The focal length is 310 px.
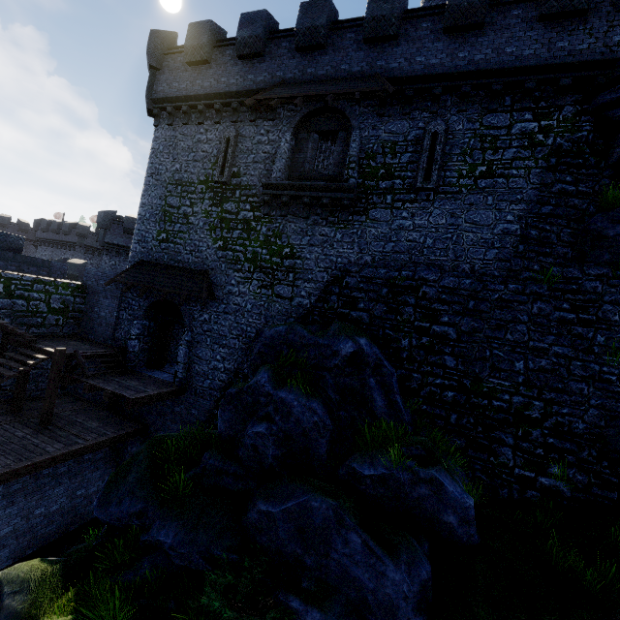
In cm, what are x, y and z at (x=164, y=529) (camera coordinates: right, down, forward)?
(-371, 558, 788)

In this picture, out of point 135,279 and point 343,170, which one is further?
point 135,279

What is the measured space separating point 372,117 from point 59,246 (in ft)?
176

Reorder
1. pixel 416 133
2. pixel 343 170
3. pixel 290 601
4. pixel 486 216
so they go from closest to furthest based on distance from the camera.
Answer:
pixel 290 601
pixel 486 216
pixel 416 133
pixel 343 170

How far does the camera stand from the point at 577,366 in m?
9.10

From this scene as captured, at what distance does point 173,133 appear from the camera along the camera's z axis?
16.2m

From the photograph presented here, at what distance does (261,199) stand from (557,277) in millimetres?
11633

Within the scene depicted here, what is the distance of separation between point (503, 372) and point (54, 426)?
57.6ft

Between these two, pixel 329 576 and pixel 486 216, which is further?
pixel 486 216

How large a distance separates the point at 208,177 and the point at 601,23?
1548 cm

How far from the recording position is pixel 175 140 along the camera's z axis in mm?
16109

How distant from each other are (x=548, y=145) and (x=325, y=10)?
10295 millimetres

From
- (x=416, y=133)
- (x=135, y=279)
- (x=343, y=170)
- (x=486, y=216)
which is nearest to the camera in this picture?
(x=486, y=216)

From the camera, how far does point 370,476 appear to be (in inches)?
293

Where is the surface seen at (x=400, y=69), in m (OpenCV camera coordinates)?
(3.52, -9.34, 12.03)

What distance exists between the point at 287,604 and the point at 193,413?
9.40 meters

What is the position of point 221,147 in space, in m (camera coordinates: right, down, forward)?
(-4.27, -7.81, 14.93)

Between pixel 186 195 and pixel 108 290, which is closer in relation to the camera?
pixel 186 195

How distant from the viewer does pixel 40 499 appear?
1159 cm

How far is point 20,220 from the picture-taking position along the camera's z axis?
178 ft

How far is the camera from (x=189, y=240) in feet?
50.2

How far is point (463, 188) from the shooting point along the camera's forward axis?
11.3 metres

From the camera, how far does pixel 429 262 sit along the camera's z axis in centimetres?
1148
